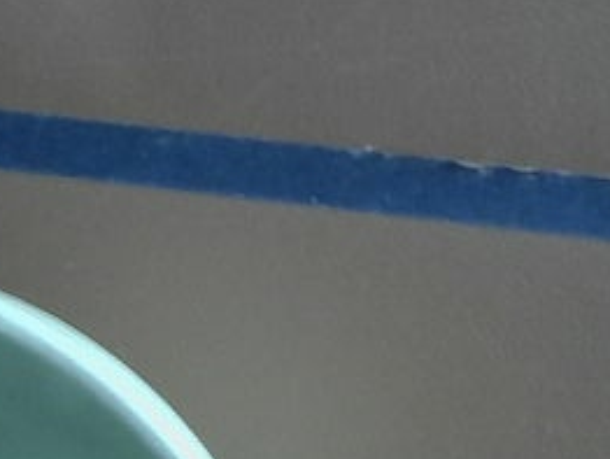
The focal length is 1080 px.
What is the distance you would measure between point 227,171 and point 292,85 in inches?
0.69

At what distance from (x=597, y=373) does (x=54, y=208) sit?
0.302ft

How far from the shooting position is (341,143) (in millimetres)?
174

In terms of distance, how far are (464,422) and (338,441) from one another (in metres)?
0.02

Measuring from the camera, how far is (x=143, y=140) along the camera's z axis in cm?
17.5

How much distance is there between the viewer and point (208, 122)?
174mm

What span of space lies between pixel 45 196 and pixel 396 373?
0.212 feet

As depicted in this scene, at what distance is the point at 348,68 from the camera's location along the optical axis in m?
0.17

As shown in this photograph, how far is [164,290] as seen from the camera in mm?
178

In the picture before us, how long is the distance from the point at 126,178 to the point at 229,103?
0.02 metres

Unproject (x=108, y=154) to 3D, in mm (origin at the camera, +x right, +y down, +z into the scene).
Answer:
(-32, -12, 176)

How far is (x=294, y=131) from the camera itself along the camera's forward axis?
174 mm

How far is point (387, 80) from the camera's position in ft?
0.57

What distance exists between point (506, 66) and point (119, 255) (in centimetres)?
7.0

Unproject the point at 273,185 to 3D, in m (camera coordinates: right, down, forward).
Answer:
(-0.005, -0.007, 0.175)

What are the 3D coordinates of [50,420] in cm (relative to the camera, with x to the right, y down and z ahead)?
(-4.1, 3.0, 17.3)

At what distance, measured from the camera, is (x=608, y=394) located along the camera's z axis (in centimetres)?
17.6

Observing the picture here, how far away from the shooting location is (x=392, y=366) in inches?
6.98
